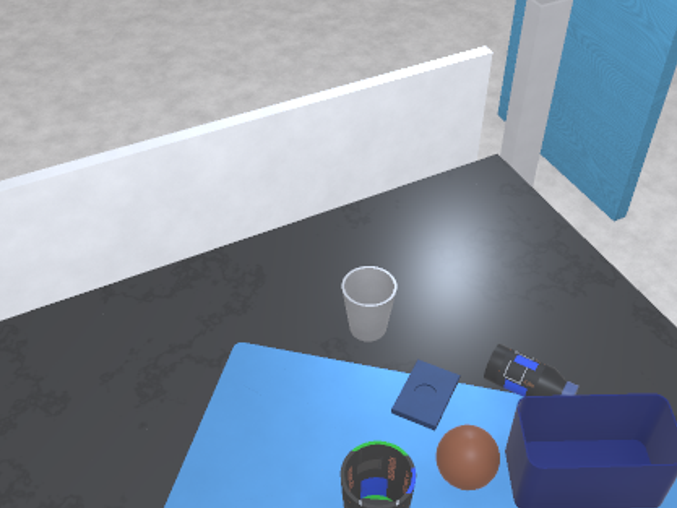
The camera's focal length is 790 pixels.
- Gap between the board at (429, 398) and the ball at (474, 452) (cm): 3.1
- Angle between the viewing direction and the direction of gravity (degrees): 45
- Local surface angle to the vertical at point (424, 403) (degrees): 82
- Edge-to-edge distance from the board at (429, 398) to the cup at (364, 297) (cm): 5.7
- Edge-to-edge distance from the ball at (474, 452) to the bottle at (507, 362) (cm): 8.1
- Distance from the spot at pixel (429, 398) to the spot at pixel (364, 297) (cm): 15.5
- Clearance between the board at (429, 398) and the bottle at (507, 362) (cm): 2.8
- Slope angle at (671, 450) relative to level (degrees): 90
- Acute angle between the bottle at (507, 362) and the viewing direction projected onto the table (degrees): 58
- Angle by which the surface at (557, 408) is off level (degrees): 90
